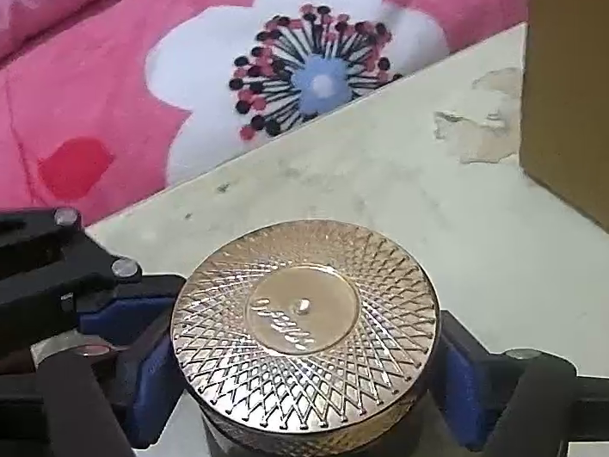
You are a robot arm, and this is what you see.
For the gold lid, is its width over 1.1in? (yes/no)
Yes.
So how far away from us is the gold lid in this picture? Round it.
4in.
